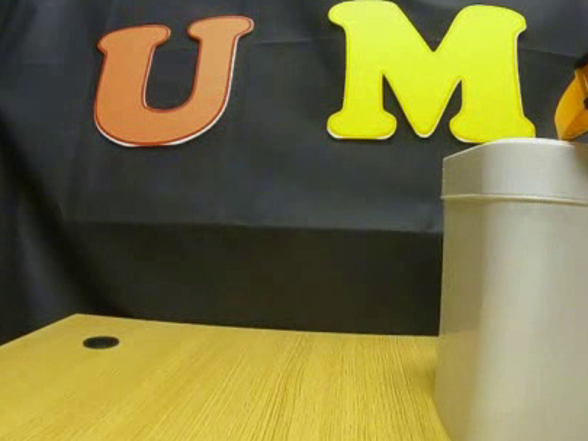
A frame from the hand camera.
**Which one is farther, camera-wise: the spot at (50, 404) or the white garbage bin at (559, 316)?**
the spot at (50, 404)

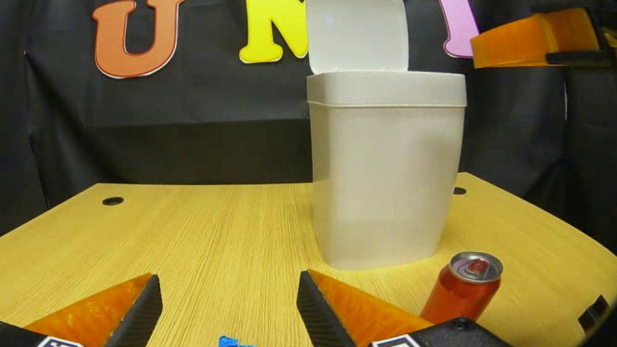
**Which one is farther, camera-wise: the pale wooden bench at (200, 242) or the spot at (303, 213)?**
the spot at (303, 213)

